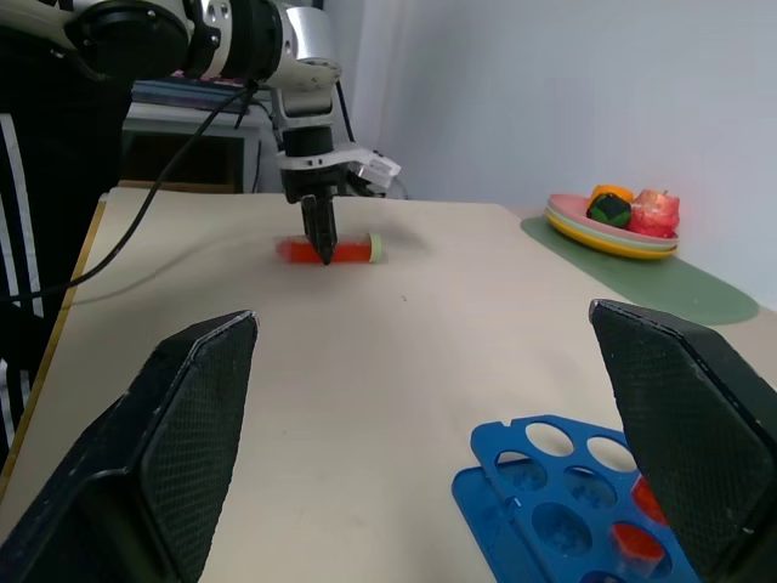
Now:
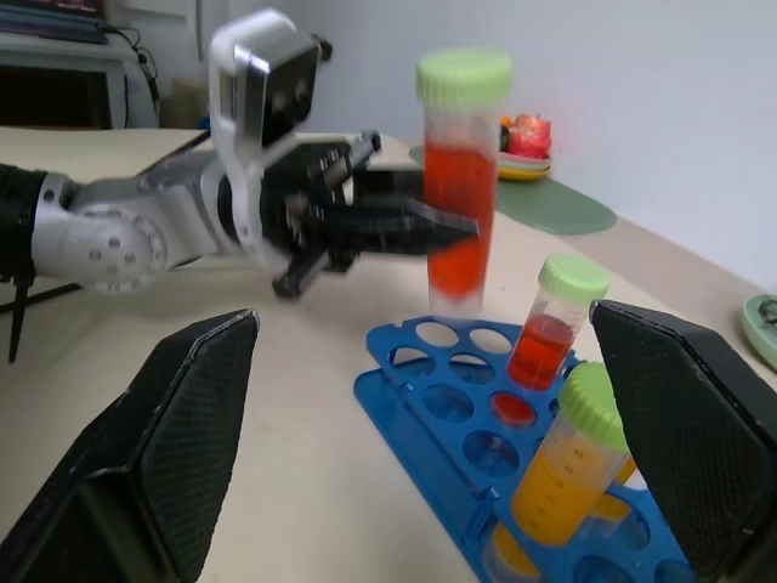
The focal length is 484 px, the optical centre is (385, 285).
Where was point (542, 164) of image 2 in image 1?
[667, 243]
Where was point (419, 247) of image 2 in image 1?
moved
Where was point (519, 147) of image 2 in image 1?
[641, 225]
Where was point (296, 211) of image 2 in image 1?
moved
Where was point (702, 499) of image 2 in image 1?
on the gripper
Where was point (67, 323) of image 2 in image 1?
hidden
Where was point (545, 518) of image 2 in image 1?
out of view
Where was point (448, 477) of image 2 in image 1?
out of view
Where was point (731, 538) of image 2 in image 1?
on the gripper
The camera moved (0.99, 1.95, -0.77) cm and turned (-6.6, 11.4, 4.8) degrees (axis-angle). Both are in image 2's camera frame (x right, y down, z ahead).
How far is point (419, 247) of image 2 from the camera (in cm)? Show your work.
Same point in image 1: it moved, so can't triangulate
Estimated depth ≈ 24.7 cm
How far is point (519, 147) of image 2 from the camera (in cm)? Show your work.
Same point in image 1: (641, 225)
Lens distortion: small
With the camera's turn undone = (641, 225) rotated by (6.6, -11.4, -4.8) degrees = (525, 158)
Parallax in y = 158 - 147 = 11 px
Pixels from centre = 158 - 285 = -127 px
Depth = (focal length × move down - pixels from centre × move ahead) / parallax = (484 × 1.95 - (-127) × (-0.77)) / 11 = (943.8 - 97.79) / 11 = 846.01 / 11 = 76.9 cm
